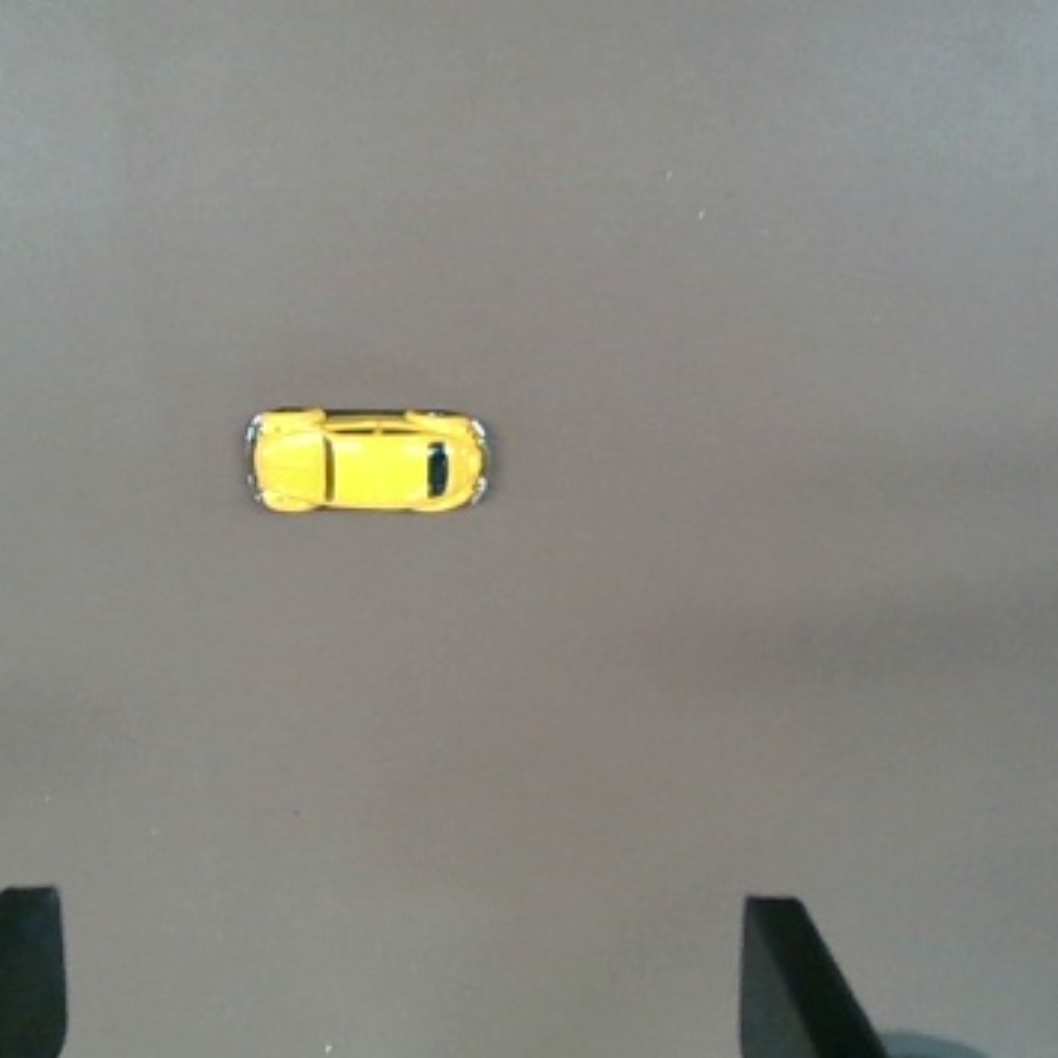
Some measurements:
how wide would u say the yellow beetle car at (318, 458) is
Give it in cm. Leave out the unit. 4.4
